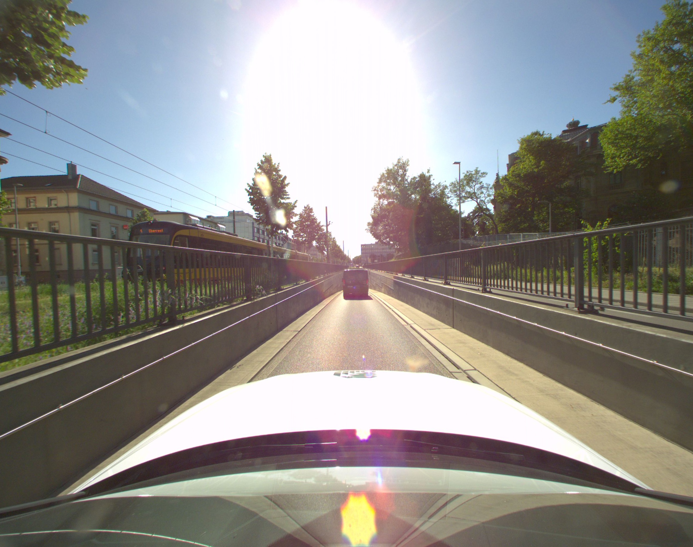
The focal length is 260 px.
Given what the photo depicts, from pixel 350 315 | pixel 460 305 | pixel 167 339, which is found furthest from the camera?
pixel 350 315

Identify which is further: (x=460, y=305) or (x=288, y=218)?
(x=288, y=218)

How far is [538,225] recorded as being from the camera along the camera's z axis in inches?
1276

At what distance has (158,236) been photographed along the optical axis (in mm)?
12741

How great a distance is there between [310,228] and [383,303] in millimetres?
10829

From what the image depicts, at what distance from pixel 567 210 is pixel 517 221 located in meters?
5.31

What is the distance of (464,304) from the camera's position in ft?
21.1

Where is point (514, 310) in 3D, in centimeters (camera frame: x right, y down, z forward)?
(276, 64, 437)

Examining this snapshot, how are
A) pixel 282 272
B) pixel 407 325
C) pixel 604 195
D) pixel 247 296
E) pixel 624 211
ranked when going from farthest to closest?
1. pixel 604 195
2. pixel 624 211
3. pixel 282 272
4. pixel 407 325
5. pixel 247 296

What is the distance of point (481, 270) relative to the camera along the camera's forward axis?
592 cm

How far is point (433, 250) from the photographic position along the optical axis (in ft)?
124

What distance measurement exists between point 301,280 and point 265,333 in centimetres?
489

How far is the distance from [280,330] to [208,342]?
3.32 meters

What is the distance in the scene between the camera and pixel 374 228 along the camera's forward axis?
61412mm

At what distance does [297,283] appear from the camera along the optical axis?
10875 millimetres

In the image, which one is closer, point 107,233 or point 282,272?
point 282,272

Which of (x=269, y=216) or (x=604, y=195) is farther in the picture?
(x=604, y=195)

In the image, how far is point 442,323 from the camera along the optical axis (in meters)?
7.85

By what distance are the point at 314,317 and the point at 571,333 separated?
774cm

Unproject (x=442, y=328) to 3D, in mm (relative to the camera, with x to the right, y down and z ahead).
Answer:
(2485, 1521, 7094)

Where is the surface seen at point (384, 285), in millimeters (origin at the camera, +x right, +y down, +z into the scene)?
(3054, 1235, 23944)

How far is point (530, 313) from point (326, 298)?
1486cm

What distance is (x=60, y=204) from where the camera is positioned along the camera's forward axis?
34.8m
